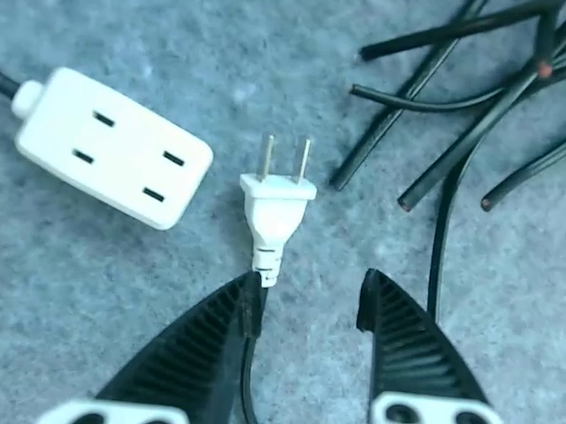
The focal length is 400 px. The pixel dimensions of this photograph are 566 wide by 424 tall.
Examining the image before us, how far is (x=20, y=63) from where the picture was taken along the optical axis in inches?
4.93

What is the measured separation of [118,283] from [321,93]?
0.314 feet

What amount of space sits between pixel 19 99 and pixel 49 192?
32 millimetres

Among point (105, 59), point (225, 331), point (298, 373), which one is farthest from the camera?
point (298, 373)

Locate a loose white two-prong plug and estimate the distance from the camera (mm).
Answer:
(277,207), 128 mm

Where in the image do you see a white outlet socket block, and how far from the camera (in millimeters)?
(111,146), 114 millimeters

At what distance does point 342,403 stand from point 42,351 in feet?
0.367

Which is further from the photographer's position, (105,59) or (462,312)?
(462,312)

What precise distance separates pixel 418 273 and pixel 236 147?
0.080 meters

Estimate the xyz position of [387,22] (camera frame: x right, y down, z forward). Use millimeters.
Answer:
(31, -63, 132)

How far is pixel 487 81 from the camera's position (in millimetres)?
138

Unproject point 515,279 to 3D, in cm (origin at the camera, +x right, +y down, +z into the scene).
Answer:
(8.4, 2.5, 15.3)

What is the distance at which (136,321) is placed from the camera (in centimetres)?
14.3

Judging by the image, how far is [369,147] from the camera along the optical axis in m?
0.137

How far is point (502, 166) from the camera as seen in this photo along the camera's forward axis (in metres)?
0.144

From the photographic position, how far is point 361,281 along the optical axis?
0.147 meters

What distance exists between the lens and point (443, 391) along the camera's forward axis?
8.1 cm

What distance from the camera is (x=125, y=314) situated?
0.466ft

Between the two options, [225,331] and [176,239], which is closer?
[225,331]
